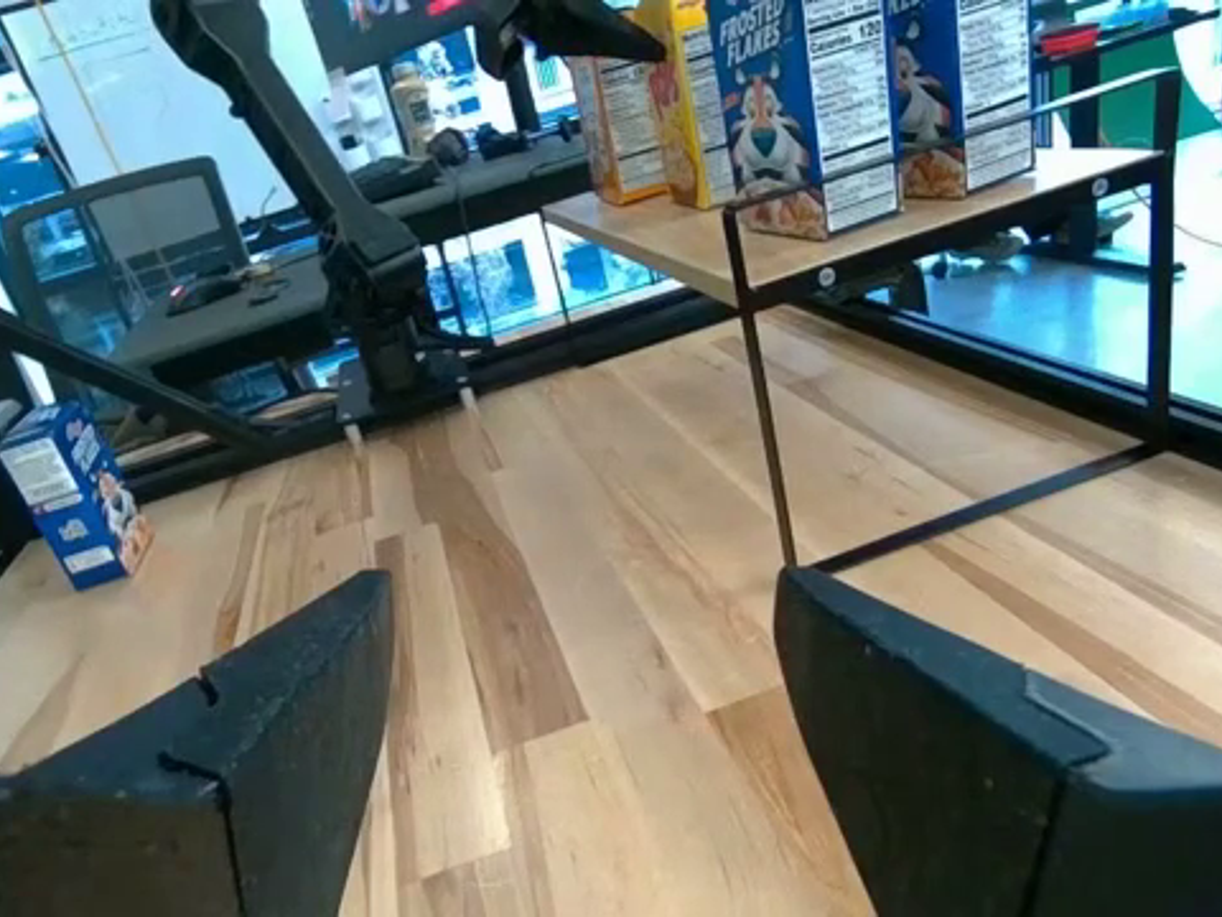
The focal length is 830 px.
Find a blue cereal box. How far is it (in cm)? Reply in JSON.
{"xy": [803, 77], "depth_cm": 34.3}
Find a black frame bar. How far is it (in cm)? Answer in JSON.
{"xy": [1149, 174], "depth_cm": 35.3}
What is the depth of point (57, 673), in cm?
50.6
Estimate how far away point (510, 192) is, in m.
1.125
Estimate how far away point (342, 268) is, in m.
0.694
